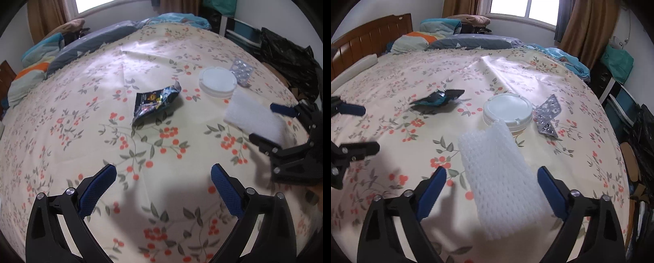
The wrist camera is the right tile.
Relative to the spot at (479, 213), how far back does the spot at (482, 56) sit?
0.395 metres
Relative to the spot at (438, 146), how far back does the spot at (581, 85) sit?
0.258 metres
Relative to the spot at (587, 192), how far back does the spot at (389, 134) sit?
0.034 metres
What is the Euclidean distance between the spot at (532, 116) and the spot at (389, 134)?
0.250 metres
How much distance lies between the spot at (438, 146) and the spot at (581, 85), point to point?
0.600 metres
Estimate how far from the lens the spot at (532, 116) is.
0.197 metres
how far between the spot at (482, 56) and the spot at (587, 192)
0.618 metres
